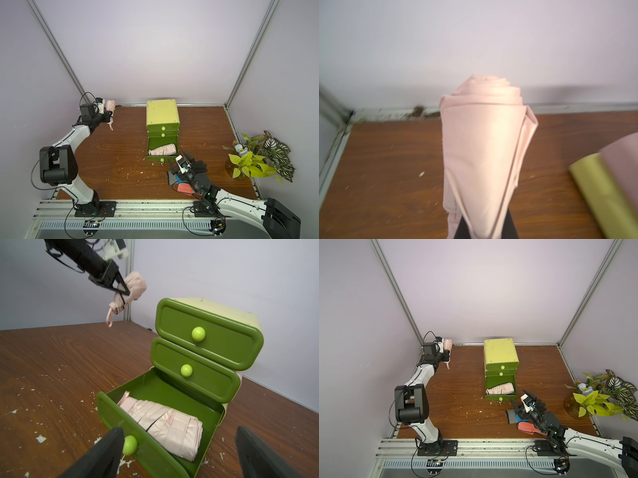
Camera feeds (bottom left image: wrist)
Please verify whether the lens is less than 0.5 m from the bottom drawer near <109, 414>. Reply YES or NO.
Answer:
YES
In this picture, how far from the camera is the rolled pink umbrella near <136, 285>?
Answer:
0.499 m
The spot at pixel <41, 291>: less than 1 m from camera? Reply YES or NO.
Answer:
YES
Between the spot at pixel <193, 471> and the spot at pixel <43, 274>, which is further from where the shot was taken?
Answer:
The spot at pixel <43, 274>
